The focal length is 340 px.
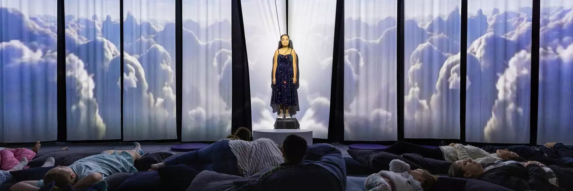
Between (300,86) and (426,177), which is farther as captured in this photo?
(300,86)

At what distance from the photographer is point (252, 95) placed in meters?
5.52

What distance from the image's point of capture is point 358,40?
17.0 ft

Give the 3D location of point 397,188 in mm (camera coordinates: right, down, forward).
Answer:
(678, 567, 2088)

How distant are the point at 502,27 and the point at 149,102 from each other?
5.31 meters

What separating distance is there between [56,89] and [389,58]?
504 cm

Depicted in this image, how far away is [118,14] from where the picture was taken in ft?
17.2

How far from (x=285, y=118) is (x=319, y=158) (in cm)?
248

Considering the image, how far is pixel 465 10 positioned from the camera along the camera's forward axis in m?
4.95

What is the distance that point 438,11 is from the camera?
5.04m

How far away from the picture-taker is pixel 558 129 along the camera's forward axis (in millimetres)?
4727

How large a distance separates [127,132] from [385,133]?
12.8 feet

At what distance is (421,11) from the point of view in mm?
5070

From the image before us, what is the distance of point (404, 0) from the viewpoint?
16.8 feet

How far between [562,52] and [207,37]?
5.10 m

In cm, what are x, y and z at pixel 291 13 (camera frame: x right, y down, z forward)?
(8, -134, 560)

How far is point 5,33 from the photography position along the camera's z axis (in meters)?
5.04

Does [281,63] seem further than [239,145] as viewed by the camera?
Yes

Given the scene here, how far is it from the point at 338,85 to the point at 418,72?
1.19 metres

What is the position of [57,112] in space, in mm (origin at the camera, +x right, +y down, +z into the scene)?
(-3448, 258, 5141)

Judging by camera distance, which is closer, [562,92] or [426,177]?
[426,177]
